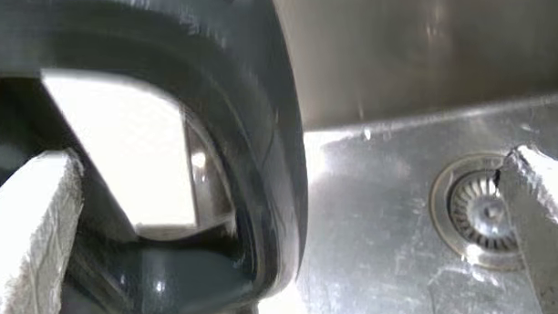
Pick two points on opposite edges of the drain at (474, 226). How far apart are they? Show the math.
Real size ~ 10.3 cm
Opposite edges: (461, 159), (482, 266)
Size in pixels = sqrt((482 - 461)**2 + (266 - 159)**2) = 109 px
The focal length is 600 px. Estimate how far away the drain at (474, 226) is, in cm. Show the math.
Depth = focal length * real size / size in pixels = 600 * 10.3 / 109 = 56.7 cm
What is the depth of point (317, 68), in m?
0.487
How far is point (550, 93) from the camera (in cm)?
57.3
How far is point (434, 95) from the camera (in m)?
0.550
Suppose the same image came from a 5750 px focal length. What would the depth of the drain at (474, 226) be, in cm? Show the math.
Depth = focal length * real size / size in pixels = 5750 * 10.3 / 109 = 543.3 cm
